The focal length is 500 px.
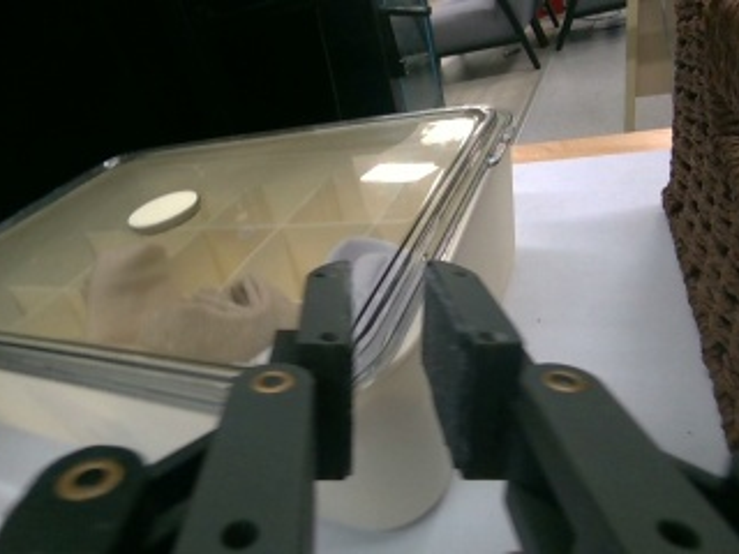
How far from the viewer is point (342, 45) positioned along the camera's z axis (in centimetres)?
124.4

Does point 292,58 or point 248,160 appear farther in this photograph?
point 292,58

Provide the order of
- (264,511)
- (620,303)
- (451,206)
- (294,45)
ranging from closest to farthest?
(264,511) < (451,206) < (620,303) < (294,45)

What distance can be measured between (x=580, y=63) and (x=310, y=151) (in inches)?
119.97

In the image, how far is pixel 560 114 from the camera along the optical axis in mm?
2248

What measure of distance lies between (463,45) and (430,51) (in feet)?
4.385

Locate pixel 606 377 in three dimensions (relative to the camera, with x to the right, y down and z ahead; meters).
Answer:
(0.091, 0.039, 0.198)

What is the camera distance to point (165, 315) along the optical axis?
0.173 metres

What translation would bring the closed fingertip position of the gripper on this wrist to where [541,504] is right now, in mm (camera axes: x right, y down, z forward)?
(20, 25, -43)

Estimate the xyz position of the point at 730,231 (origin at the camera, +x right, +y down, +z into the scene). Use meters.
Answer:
(0.117, -0.015, 0.166)

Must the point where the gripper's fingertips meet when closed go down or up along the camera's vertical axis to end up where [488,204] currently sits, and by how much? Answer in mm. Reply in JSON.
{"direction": "up", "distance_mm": 36}

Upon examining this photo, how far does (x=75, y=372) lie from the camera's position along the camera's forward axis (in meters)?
0.159

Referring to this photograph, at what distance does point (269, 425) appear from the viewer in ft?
0.197

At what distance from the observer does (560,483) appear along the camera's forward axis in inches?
2.34

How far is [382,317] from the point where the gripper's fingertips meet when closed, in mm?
5

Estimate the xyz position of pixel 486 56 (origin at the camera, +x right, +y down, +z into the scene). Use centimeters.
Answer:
(80.2, -152.5, 349.5)

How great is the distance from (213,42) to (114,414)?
1325 millimetres

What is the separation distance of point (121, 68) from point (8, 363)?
1.166 meters

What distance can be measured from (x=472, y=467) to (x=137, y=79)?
1.324 m

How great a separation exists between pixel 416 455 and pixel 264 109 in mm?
1349

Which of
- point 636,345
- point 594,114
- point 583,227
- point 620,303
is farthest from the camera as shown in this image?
point 594,114

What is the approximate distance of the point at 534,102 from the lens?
97.16 inches

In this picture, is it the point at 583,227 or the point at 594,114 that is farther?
the point at 594,114

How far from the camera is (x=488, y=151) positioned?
20.8 centimetres

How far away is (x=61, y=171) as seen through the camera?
3.216 ft

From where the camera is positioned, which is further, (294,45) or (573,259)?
(294,45)

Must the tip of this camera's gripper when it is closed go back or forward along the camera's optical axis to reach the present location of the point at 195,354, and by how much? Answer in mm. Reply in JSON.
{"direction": "forward", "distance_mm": 53}
